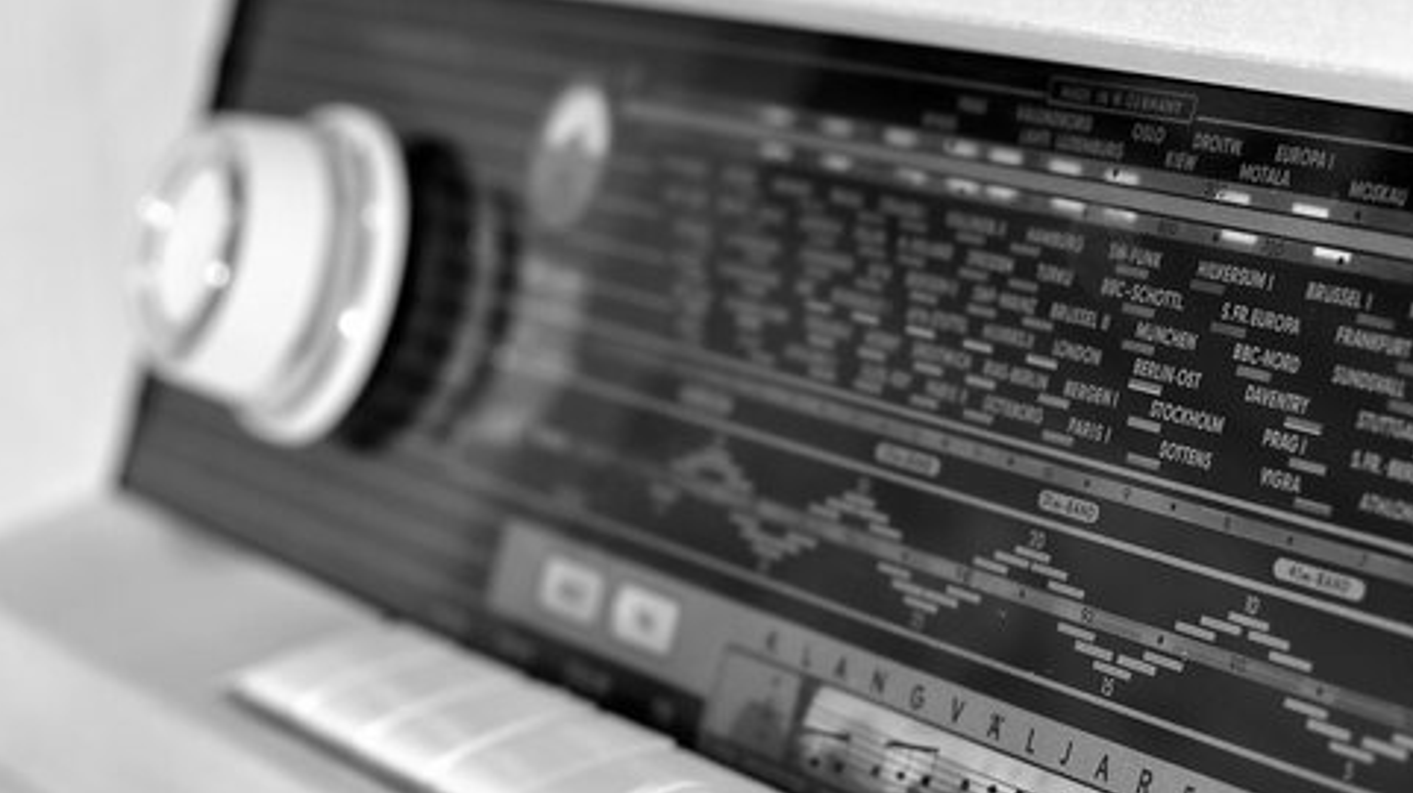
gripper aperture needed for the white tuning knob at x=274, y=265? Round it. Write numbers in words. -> Five centimetres
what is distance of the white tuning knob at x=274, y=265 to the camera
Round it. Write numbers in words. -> Fifty-one centimetres
